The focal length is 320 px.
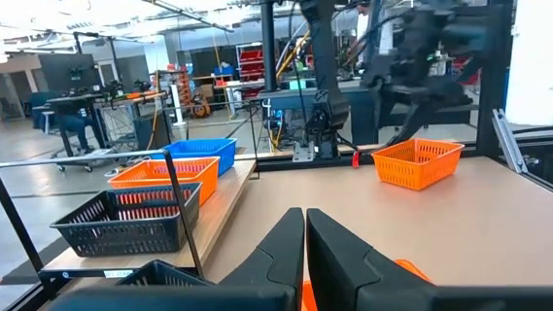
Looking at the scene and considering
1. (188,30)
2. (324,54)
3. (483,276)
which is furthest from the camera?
(188,30)

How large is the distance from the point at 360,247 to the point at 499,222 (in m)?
0.489

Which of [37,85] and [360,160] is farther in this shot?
[37,85]

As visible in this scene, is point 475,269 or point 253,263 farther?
point 475,269

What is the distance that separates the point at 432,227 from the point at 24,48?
483.8cm

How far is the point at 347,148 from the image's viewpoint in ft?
2.654

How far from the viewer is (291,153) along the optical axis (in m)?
0.829

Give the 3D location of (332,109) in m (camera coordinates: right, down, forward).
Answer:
(0.122, -0.100, 0.688)

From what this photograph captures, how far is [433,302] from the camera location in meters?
0.034

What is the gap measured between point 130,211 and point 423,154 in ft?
2.052

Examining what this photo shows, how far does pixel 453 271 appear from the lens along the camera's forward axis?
35.7 cm

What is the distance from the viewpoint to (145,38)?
3.755 metres

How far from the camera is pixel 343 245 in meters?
0.075

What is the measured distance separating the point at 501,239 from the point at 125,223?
0.479 meters

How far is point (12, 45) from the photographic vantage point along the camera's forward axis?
12.298 ft

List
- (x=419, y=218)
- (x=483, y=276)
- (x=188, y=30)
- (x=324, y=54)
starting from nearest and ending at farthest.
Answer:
(x=483, y=276) → (x=419, y=218) → (x=324, y=54) → (x=188, y=30)

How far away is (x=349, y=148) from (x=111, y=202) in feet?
1.819

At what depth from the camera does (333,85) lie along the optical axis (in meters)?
0.692

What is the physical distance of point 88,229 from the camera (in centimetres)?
38.6

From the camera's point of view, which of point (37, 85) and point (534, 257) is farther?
point (37, 85)

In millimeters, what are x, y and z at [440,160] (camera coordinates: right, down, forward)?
(315, 11, 602)

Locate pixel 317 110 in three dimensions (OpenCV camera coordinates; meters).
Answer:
(0.092, -0.101, 0.716)

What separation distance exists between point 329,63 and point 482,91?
14.11 inches
